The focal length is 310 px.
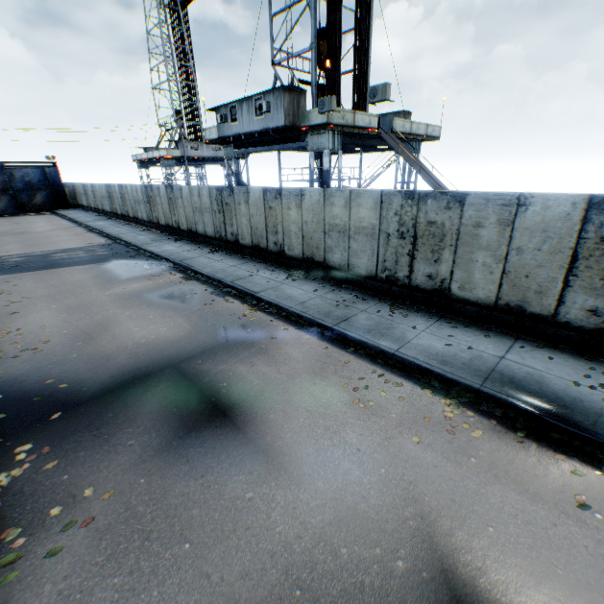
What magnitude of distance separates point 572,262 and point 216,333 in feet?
29.0

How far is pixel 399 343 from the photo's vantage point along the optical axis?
765cm

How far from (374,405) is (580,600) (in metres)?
3.31

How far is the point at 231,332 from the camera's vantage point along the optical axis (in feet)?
28.9

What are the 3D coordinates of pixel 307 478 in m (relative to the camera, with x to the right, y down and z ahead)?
(0.09, 2.62, 4.57)

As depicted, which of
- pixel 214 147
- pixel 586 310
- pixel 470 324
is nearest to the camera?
pixel 586 310

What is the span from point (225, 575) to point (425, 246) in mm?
8556

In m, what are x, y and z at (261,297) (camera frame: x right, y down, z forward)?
(-1.40, -0.17, 10.74)

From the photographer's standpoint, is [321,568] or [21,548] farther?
[21,548]

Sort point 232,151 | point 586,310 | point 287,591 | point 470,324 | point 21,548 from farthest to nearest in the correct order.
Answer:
point 232,151 → point 470,324 → point 586,310 → point 21,548 → point 287,591

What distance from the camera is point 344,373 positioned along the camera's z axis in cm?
692

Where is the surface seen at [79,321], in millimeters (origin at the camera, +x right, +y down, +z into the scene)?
(-7067, 607, 9802)

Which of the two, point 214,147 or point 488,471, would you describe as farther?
point 214,147

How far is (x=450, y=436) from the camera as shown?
17.1ft

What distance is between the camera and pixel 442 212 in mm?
8405

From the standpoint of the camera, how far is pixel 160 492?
14.6 feet

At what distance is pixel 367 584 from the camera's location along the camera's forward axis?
3394mm

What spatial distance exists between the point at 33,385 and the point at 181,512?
514 cm

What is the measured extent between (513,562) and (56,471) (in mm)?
6387

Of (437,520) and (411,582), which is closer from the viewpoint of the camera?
(411,582)

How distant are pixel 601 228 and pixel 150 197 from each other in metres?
25.7

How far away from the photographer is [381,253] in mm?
10168

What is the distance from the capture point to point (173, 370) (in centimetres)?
721
